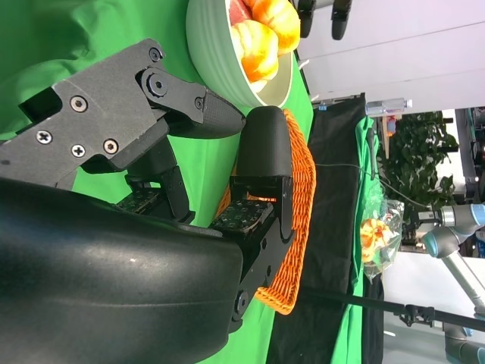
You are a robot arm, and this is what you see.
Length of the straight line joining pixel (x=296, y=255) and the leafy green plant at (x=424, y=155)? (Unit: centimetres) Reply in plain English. Around 425.7 cm, point to point.
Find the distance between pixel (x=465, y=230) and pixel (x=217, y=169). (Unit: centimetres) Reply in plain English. About 105.4 cm apart.
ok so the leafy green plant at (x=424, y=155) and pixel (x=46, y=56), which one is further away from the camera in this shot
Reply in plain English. The leafy green plant at (x=424, y=155) sits farther back.
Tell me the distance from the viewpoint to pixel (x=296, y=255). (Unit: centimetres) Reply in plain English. About 50.5 cm.
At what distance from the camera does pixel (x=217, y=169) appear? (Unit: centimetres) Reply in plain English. Roughly 44.0 cm from the viewpoint.
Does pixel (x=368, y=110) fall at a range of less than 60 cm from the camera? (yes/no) no
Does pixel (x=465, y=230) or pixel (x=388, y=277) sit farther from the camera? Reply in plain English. I think pixel (x=388, y=277).
